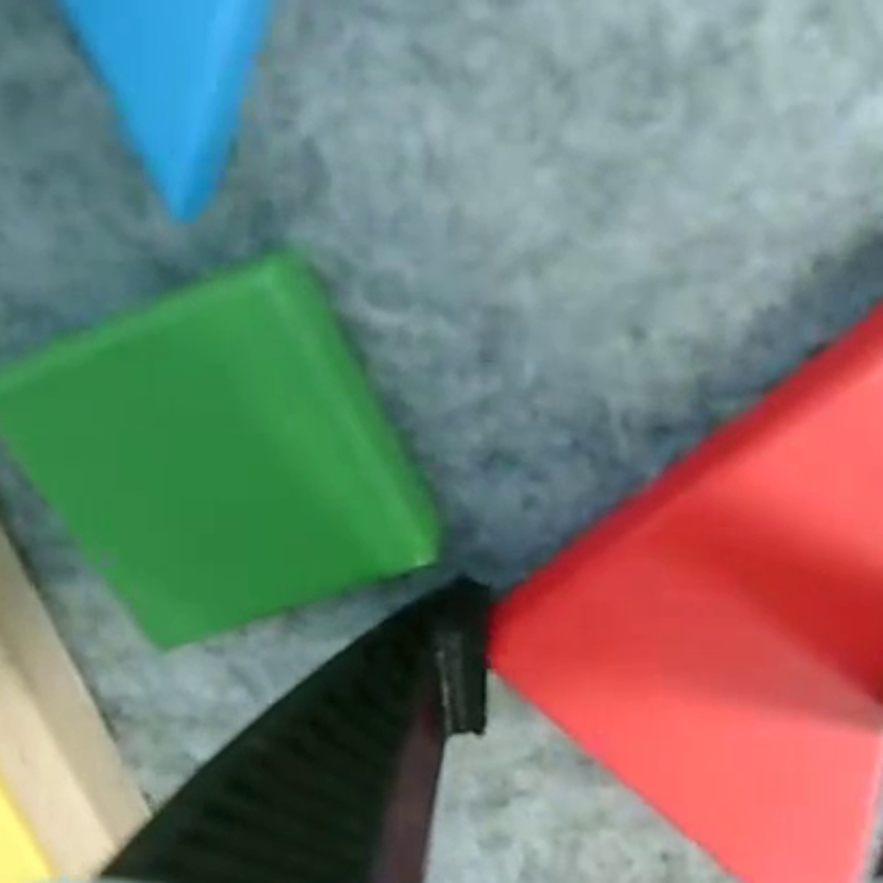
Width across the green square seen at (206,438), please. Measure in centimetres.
3.5 cm
